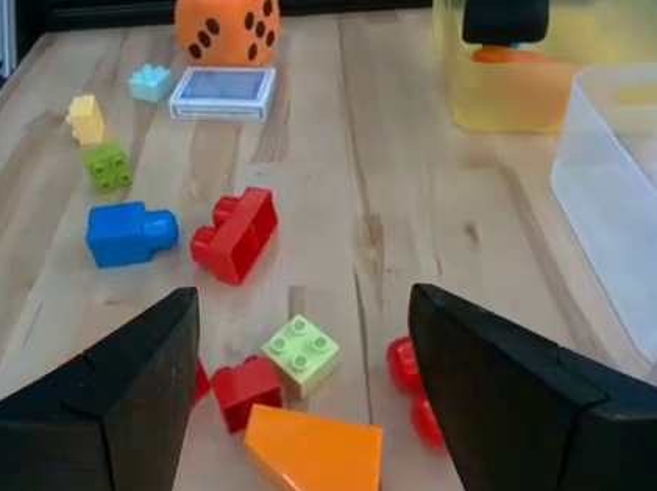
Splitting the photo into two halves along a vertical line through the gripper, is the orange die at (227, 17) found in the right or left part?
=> left
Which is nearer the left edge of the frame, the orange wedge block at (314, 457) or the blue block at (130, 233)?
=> the blue block
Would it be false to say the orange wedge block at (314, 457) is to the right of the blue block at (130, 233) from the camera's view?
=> no
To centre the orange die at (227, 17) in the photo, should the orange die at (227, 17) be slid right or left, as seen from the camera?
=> right
